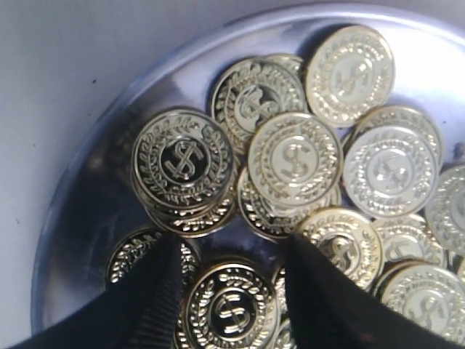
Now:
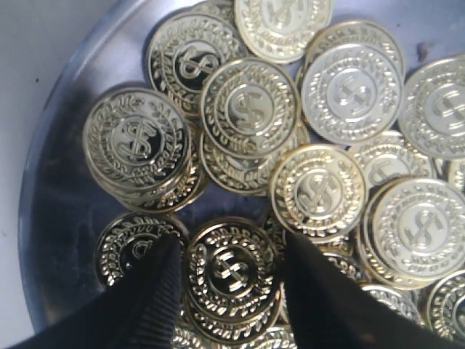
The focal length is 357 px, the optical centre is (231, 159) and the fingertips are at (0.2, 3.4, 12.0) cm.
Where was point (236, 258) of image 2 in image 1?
[241, 303]
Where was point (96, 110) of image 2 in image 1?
[154, 122]
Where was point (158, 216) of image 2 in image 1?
[180, 237]
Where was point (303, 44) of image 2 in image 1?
[356, 115]
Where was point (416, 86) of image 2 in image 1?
[449, 181]
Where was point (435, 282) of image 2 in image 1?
out of view
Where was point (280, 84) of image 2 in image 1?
[329, 145]
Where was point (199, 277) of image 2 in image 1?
[201, 309]
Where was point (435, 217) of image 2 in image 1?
[439, 305]
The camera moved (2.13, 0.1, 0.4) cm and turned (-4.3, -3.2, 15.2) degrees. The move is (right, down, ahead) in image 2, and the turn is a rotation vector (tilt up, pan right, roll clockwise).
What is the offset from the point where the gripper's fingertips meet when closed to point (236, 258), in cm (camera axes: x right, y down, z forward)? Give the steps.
Same point in image 1: (241, 303)
Lens distortion: small
Without the rotation = (241, 303) rotated by (4.3, 3.2, -15.2) degrees = (293, 264)
Parallax in x = 293 - 236 = 57 px
Pixels from centre = 293 - 231 = 62 px
Depth = (focal length * move right - pixels from centre * move ahead) / parallax = (357 * 2.13 - 62 * 0.4) / 57 = (760.41 - 24.8) / 57 = 735.61 / 57 = 12.9 cm
Right of the camera = (x - centre x) * depth / focal length = (236 - 231) * 12.9 / 357 = 0.2 cm
Down from the camera = (y - centre y) * depth / focal length = (258 - 159) * 12.9 / 357 = 3.6 cm
From the fingertips = (right, down, depth) - fingertips = (0.2, 3.6, 12.9) - (0.2, 3.4, 12.0) = (0.0, 0.2, 0.9) cm
Between the fingers? maybe
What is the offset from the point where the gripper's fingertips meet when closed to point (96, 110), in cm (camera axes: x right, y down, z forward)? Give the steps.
Same point in image 1: (154, 122)
Lens distortion: small
Without the rotation = (154, 122) rotated by (4.3, 3.2, -15.2) degrees = (163, 114)
Parallax in x = 163 - 96 = 67 px
Pixels from centre = 163 - 231 = -68 px
Depth = (focal length * move right - pixels from centre * move ahead) / parallax = (357 * 2.13 - (-68) * 0.4) / 67 = (760.41 - (-27.2)) / 67 = 787.61 / 67 = 11.8 cm
Right of the camera = (x - centre x) * depth / focal length = (96 - 231) * 11.8 / 357 = -4.5 cm
Down from the camera = (y - centre y) * depth / focal length = (110 - 159) * 11.8 / 357 = -1.6 cm
From the fingertips = (right, down, depth) - fingertips = (-4.5, -1.6, 11.8) - (0.2, 3.4, 12.0) = (-4.7, -5.0, -0.2) cm
Between the fingers? no
